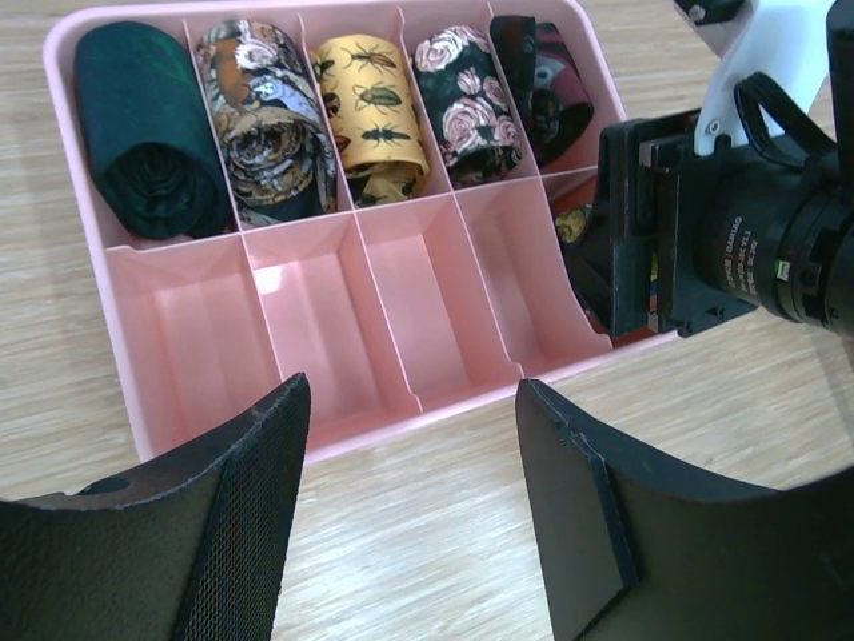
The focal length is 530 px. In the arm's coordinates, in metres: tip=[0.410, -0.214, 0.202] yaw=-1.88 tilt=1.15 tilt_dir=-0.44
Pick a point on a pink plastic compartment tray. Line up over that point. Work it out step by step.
Pink plastic compartment tray: pixel (414, 307)
Spot straight below the gripper: (340, 426)
Offset right in the image ≈ 0.047 m
Offset up in the image ≈ 0.078 m
Image right, in the arm's axes = (cos(yaw), sin(yaw)) = (cos(-1.88), sin(-1.88)) = (-0.304, -0.953)
Image up, in the arm's axes = (-sin(yaw), cos(yaw)) = (0.953, -0.304)
Move = offset right × image right + offset up × image up = 0.047 × (-0.304, -0.953) + 0.078 × (0.953, -0.304) = (0.060, -0.069) m
Goal = tip + move = (0.410, -0.214) + (0.060, -0.069) = (0.470, -0.283) m
Length of the move = √(0.060² + (-0.069)²) = 0.091 m
Lined up already (within 0.02 m)? 0.091 ≥ 0.02, so no
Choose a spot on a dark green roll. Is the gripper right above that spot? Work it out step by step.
Dark green roll: pixel (140, 103)
Spot straight below the gripper: (340, 426)
Offset right in the image ≈ -0.105 m
Offset up in the image ≈ 0.134 m
Image right, in the arm's axes = (cos(yaw), sin(yaw)) = (cos(-1.88), sin(-1.88)) = (-0.304, -0.953)
Image up, in the arm's axes = (-sin(yaw), cos(yaw)) = (0.953, -0.304)
Move = offset right × image right + offset up × image up = -0.105 × (-0.304, -0.953) + 0.134 × (0.953, -0.304) = (0.160, 0.059) m
Goal = tip + move = (0.410, -0.214) + (0.160, 0.059) = (0.570, -0.155) m
Length of the move = √(0.160² + 0.059²) = 0.171 m
Lined up (within 0.02 m)? 0.171 ≥ 0.02, so no
